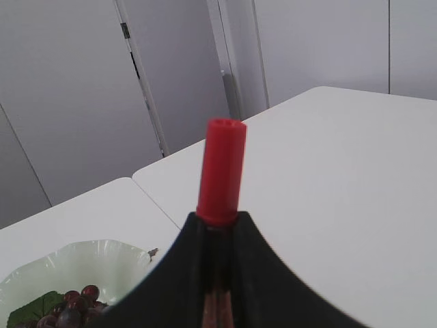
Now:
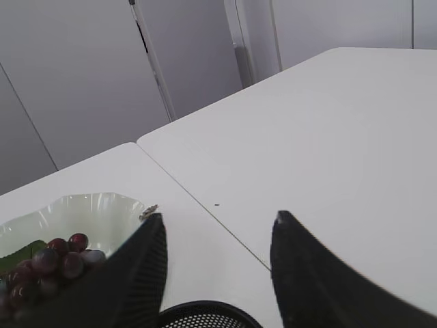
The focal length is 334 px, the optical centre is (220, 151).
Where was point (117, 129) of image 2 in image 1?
[107, 154]
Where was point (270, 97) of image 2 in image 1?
[259, 135]
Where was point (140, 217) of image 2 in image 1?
[146, 265]
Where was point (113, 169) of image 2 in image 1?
[111, 206]
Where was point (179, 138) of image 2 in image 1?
[174, 174]
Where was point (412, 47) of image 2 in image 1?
[389, 92]
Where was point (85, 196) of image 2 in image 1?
[92, 242]
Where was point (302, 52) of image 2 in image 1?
[287, 85]
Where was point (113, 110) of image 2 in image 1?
[103, 135]
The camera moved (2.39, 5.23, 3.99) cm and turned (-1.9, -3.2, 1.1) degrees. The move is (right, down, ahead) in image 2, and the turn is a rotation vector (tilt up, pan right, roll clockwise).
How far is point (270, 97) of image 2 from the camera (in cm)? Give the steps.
Match in image 1: (259, 135)
Lens distortion: small
Without the rotation = (259, 135) rotated by (1.9, 3.2, -1.1) degrees = (278, 123)
Disparity in y = 123 − 97 = 26 px
Pixels from centre = 123 − 151 = -28 px
Depth = (focal length × move down − pixels from centre × move ahead) / disparity = (334 × 5.23 − (-28) × 3.99) / 26 = (1746.82 − (-111.72)) / 26 = 1858.54 / 26 = 71.5 cm
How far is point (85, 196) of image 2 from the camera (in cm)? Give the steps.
Match in image 1: (92, 242)
Lens distortion: small
Without the rotation = (92, 242) rotated by (1.9, 3.2, -1.1) degrees = (116, 231)
Disparity in y = 231 − 196 = 35 px
Pixels from centre = 231 − 151 = 80 px
Depth = (focal length × move down − pixels from centre × move ahead) / disparity = (334 × 5.23 − 80 × 3.99) / 35 = (1746.82 − 319.2) / 35 = 1427.62 / 35 = 40.8 cm
